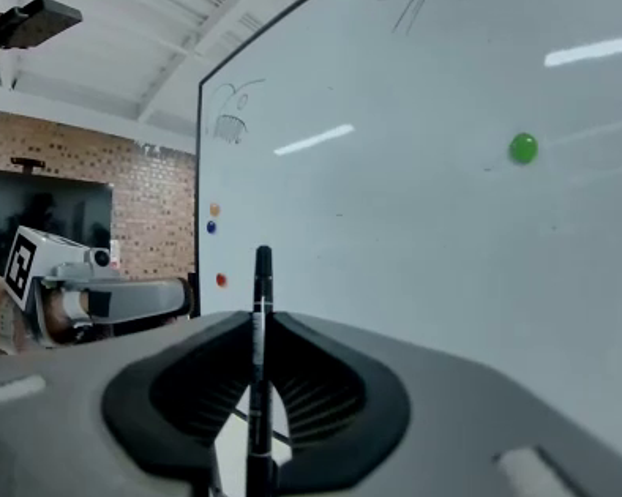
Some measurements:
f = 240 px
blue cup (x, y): blue cup not visible
slim black whiteboard marker position in the image: (261, 280)
